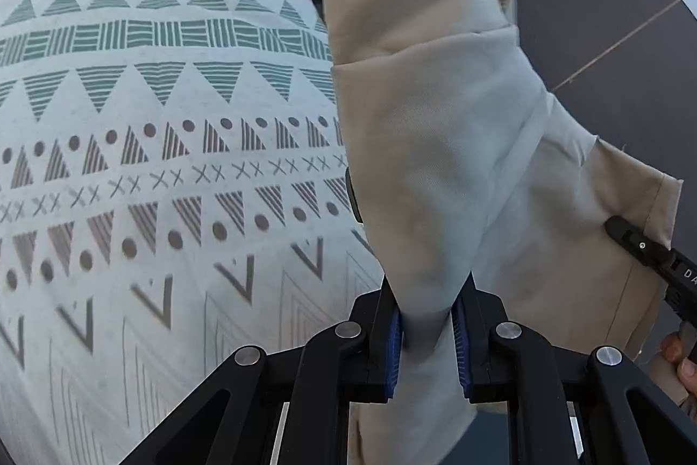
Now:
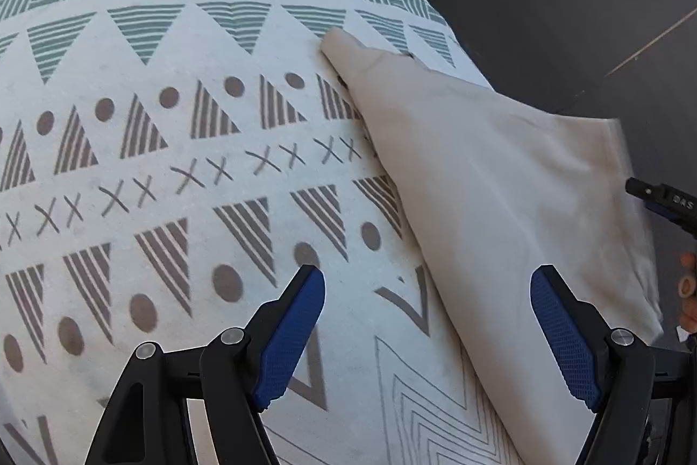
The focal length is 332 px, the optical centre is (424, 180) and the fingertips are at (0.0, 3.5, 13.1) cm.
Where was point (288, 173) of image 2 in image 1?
[172, 188]
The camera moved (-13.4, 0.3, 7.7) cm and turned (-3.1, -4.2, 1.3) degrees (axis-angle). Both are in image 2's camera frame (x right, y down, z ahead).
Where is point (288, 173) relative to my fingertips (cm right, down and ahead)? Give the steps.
Match in image 1: (172, 188)
Lens distortion: too large to triangulate
Depth by eye ≈ 17.6 cm
Right of the camera ≈ -7.7 cm
Down from the camera ≈ -0.4 cm
From the fingertips = (right, down, depth) - fingertips = (-7.7, -0.4, 17.6) - (0.0, 3.5, 13.1) = (-7.7, -3.9, 4.5) cm
If I closed now, would that point be between the fingertips? no
